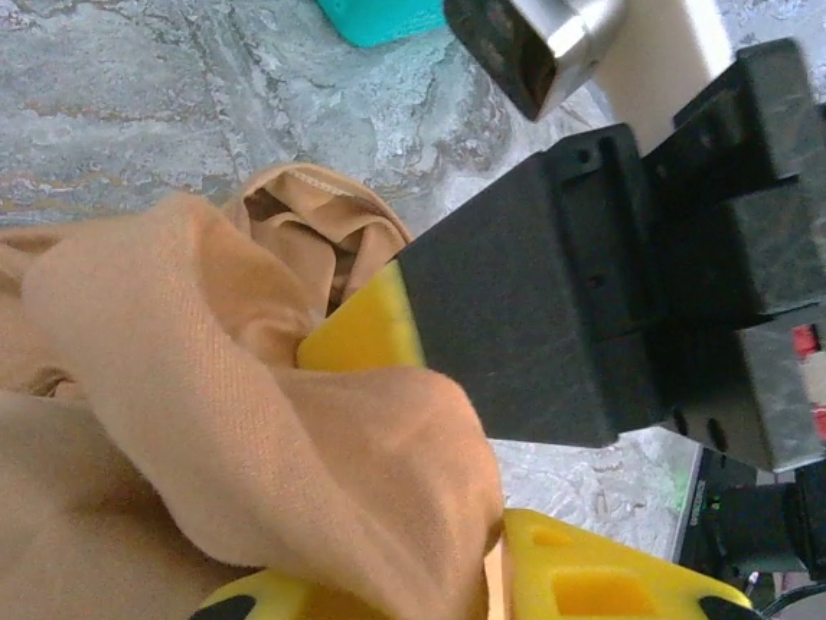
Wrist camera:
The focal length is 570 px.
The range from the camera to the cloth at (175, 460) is 7.1 centimeters.
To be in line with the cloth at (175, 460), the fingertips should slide 3.8 centimeters left.
